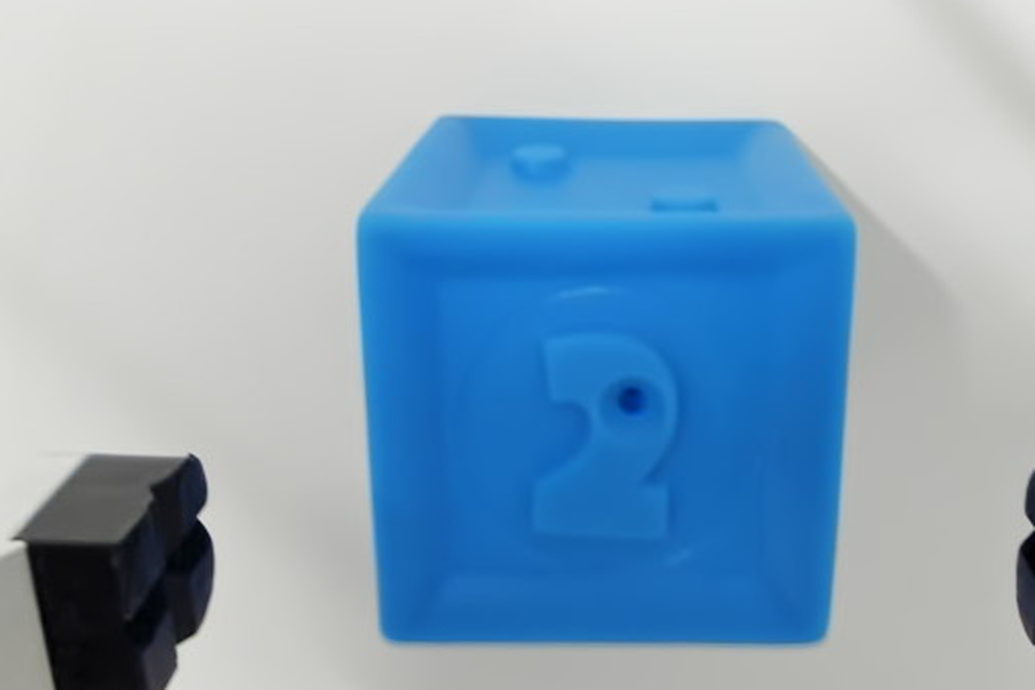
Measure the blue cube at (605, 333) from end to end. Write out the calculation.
Physical size ≈ 7.1 cm
Edges: (604, 639), (607, 121)
Size in pixels = √((607 − 604)² + (639 − 121)²) = 518 px
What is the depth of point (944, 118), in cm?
15.4
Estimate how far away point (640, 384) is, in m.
0.113
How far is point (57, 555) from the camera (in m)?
0.087
